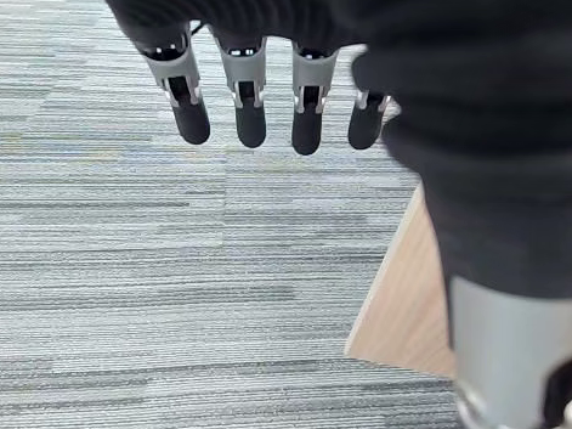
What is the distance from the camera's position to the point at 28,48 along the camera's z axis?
1.04 metres

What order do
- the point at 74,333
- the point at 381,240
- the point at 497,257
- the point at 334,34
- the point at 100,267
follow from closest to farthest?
1. the point at 497,257
2. the point at 334,34
3. the point at 74,333
4. the point at 100,267
5. the point at 381,240

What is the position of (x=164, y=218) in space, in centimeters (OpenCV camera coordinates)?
(-22.0, 0.7, 67.3)

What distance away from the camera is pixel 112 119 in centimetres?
86.1

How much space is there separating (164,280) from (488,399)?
55.6cm

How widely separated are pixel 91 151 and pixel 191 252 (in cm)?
35.0

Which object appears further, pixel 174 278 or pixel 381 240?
pixel 381 240

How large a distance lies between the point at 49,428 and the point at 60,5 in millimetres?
1341

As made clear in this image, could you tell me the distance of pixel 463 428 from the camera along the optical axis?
8.6 cm

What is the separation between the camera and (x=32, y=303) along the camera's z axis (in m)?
0.53

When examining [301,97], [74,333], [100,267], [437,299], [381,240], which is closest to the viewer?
[301,97]

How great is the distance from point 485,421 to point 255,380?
0.45m

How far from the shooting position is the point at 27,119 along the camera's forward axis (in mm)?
822

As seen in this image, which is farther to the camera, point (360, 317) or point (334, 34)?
point (360, 317)

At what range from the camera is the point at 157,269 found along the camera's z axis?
59.4 centimetres

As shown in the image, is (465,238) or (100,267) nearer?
(465,238)

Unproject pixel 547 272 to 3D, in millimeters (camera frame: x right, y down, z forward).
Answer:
(41, 9, 63)

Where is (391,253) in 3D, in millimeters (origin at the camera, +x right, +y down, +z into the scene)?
(89, 33, 329)

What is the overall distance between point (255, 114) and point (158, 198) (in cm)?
57.2

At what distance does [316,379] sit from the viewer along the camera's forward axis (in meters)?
0.49

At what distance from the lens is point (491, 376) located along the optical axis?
0.08 meters

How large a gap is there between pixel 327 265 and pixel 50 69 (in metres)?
0.89

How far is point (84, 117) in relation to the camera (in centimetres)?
85.3
